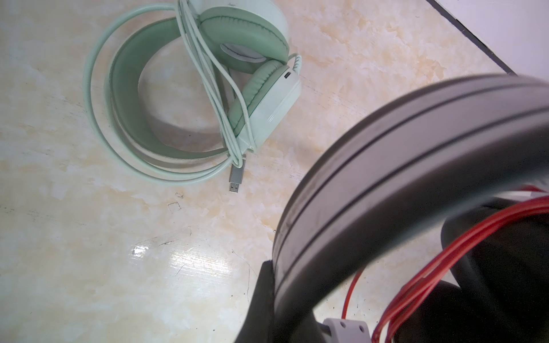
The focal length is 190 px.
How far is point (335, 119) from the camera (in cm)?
31.9
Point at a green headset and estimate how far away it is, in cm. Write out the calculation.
Pixel: (233, 33)
Opposite edges: (83, 92), (300, 92)
Size in the image = 300 - 83 = 217 px
Physical size ≈ 21.7 cm
Depth = focal length × physical size / size in the image = 190 × 21.7 / 217 = 19.0 cm
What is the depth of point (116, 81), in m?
0.190
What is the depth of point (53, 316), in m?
0.215
